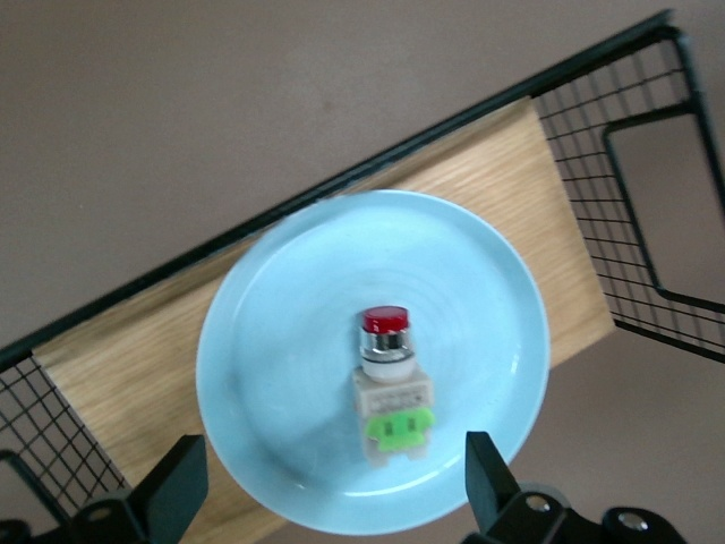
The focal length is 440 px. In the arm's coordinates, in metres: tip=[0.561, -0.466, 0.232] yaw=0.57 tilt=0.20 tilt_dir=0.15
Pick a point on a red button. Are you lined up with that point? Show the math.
Red button: pixel (381, 320)
Where the gripper would land: (321, 370)
Offset right in the image: about 0.029 m
Offset up in the image: about 0.032 m
Image right, in the arm's axes = (cos(yaw), sin(yaw)) = (cos(0.57), sin(0.57)) = (0.842, 0.540)
Image up, in the arm's axes = (-sin(yaw), cos(yaw)) = (-0.540, 0.842)
Move = offset right * image right + offset up * image up = 0.029 * (0.842, 0.540) + 0.032 * (-0.540, 0.842) = (0.007, 0.043) m
Goal = tip + move = (0.561, -0.466) + (0.007, 0.043) = (0.568, -0.423) m
Length of the move = sqrt(0.007^2 + 0.043^2) = 0.044 m
Lined up (within 0.02 m)? 0.044 >= 0.02, so no
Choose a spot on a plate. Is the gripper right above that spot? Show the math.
Plate: pixel (278, 357)
Where the gripper would land: (321, 370)
Offset right in the image: about -0.022 m
Offset up in the image: about 0.010 m
Image right, in the arm's axes = (cos(yaw), sin(yaw)) = (cos(0.57), sin(0.57)) = (0.842, 0.540)
Image up, in the arm's axes = (-sin(yaw), cos(yaw)) = (-0.540, 0.842)
Move = offset right * image right + offset up * image up = -0.022 * (0.842, 0.540) + 0.010 * (-0.540, 0.842) = (-0.024, -0.003) m
Goal = tip + move = (0.561, -0.466) + (-0.024, -0.003) = (0.537, -0.469) m
Length of the move = sqrt((-0.024)^2 + (-0.003)^2) = 0.024 m
Lined up (within 0.02 m)? 0.024 >= 0.02, so no
